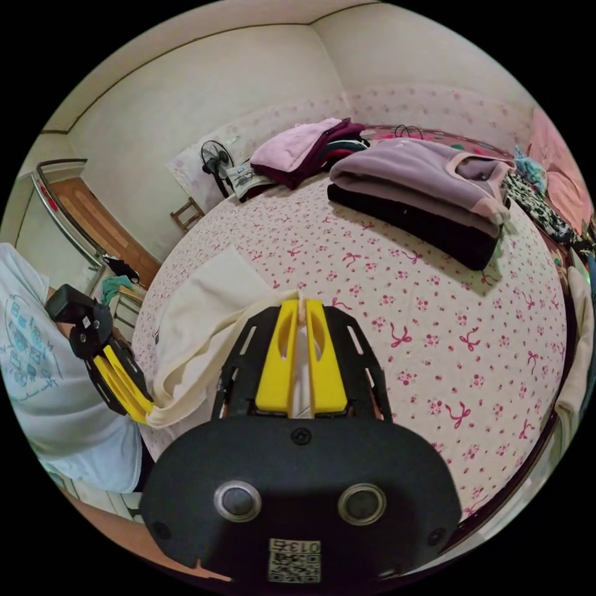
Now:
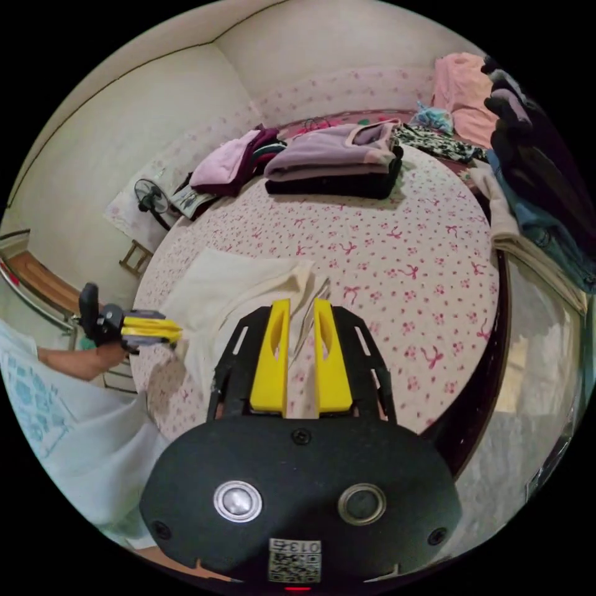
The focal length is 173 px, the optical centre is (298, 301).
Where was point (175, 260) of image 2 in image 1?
[208, 241]
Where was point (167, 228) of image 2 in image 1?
[224, 197]
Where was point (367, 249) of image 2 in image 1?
[424, 351]
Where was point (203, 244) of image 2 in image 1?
[237, 236]
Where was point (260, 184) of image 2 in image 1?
[324, 183]
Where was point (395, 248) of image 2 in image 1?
[461, 366]
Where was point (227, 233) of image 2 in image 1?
[266, 233]
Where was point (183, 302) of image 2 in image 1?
[191, 300]
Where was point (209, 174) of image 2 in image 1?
[270, 156]
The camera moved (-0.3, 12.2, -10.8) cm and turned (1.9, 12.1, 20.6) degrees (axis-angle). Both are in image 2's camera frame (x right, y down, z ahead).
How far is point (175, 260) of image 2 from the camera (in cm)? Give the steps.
Same point in image 1: (208, 241)
Lens distortion: too large to triangulate
Depth: about 65.0 cm
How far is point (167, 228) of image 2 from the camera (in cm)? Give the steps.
Same point in image 1: (224, 197)
Lens distortion: too large to triangulate
Depth: about 162.0 cm
